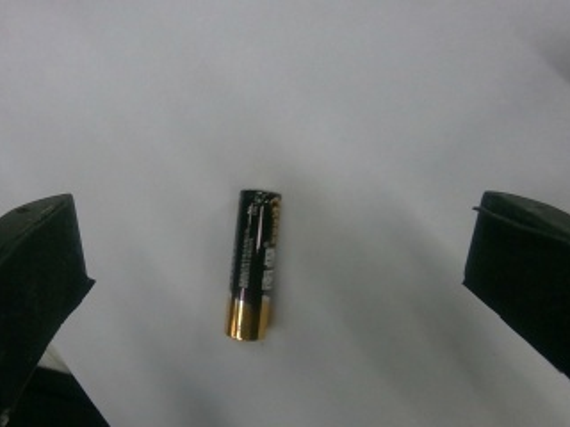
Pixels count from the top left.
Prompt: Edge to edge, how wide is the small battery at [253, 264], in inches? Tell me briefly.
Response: Maybe 0.5 inches.

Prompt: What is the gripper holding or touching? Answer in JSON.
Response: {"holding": null, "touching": null}

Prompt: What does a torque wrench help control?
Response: How tightly a fastener is turned

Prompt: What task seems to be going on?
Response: The gripper seems to be lining up to pick up a battery.

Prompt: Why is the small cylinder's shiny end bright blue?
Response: Its shiny end is not blue but gold or copper-coloured.

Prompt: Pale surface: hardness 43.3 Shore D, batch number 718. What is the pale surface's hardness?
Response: 43.3 Shore D

